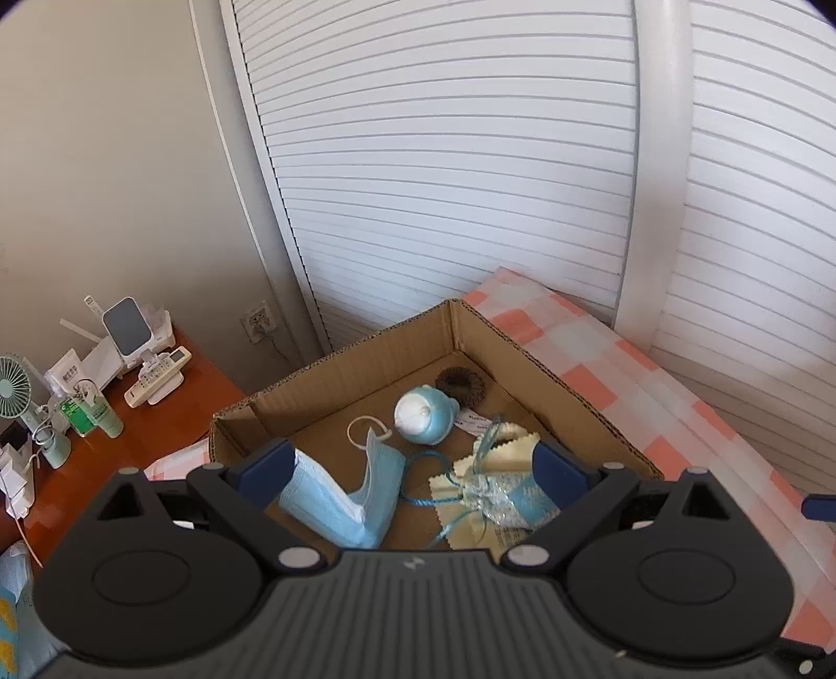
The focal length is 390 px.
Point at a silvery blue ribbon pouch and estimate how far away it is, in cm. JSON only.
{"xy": [502, 496], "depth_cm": 24.0}
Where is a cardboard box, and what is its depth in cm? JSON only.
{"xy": [528, 361], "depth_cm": 28.7}
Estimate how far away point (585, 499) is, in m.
0.075
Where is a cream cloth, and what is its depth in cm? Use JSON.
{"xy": [496, 454], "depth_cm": 26.9}
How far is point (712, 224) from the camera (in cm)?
26.4
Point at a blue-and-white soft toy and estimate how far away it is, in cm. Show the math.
Location: (425, 416)
Opposite edges: (397, 402), (451, 429)
Span in pixels = sqrt((451 - 397)^2 + (429 - 402)^2) = 60 px
Physical span: about 4.6 cm
Distance = focal length * physical span / span in pixels = 390 * 4.6 / 60 = 29.9 cm
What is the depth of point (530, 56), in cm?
30.5
